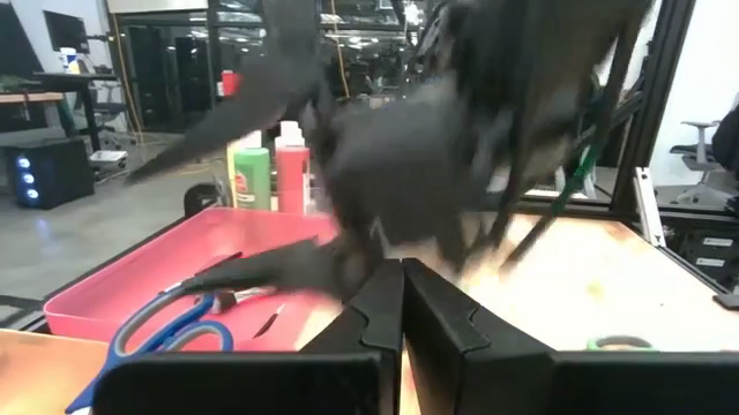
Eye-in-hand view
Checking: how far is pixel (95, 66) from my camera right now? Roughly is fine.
3.6 m.

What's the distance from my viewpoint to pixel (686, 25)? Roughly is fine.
0.6 m.

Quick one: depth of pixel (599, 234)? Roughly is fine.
0.7 m.

